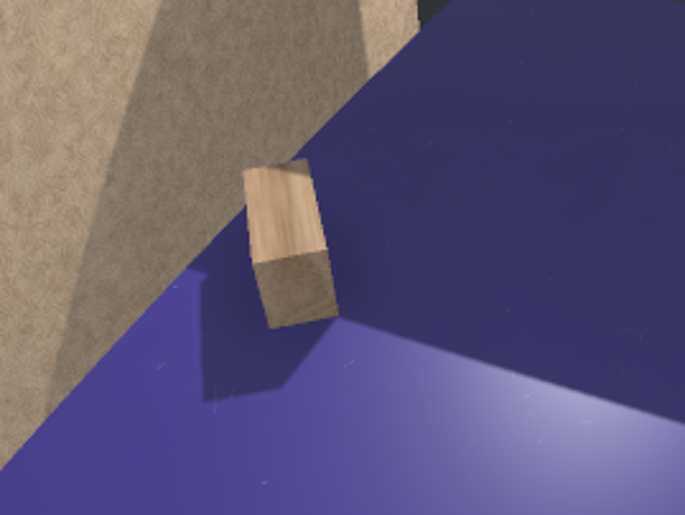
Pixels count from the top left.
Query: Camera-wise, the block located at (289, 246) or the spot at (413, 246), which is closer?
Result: the block located at (289, 246)
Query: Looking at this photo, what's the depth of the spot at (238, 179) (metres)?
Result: 0.649 metres
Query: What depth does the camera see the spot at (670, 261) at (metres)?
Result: 0.415 metres
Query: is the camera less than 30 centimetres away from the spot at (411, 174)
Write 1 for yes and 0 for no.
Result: 0
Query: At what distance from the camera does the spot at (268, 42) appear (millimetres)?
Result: 636 millimetres
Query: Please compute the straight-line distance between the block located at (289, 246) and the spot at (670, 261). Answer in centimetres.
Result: 22.5 centimetres
